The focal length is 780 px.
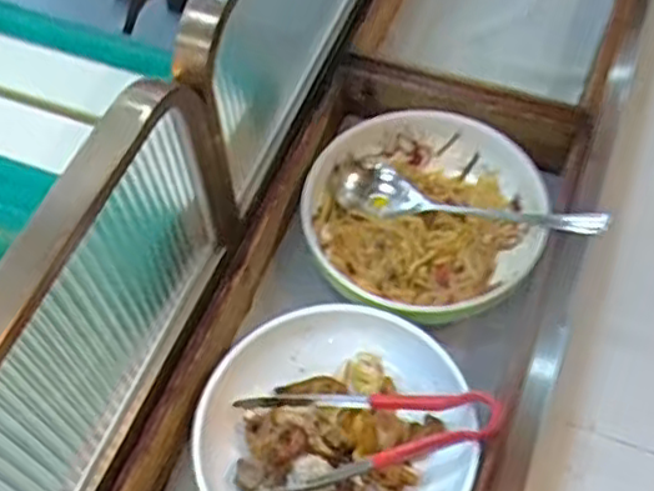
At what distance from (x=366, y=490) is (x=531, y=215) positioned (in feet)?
1.057

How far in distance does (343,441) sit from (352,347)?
0.293 feet

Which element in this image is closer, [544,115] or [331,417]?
[331,417]

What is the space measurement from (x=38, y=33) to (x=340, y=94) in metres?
0.340

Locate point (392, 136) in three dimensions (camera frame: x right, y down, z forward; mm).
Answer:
(75, -124, 899)

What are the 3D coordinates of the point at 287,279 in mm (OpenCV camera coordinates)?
(-41, 35, 810)

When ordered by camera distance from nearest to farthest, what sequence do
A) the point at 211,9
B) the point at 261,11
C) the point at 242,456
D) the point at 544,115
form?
the point at 211,9
the point at 242,456
the point at 261,11
the point at 544,115

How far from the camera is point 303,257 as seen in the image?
821 millimetres

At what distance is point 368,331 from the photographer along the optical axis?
738 millimetres

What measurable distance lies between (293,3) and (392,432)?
43.8cm

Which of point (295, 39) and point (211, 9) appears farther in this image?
point (295, 39)

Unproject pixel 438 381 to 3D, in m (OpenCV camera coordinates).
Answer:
(0.105, 0.128, 0.730)

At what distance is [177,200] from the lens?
678mm

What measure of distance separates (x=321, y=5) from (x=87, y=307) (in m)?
0.397

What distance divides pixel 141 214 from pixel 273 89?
20.4 cm

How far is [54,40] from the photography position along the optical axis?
848 millimetres

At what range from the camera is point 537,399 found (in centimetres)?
89.5

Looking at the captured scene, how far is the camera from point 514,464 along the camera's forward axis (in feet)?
2.809

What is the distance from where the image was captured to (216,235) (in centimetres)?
74.5

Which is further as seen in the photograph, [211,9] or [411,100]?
[411,100]

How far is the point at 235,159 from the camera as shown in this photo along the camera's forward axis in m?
0.750

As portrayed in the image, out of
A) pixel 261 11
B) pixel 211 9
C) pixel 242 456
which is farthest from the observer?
pixel 261 11

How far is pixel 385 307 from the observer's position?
2.401ft
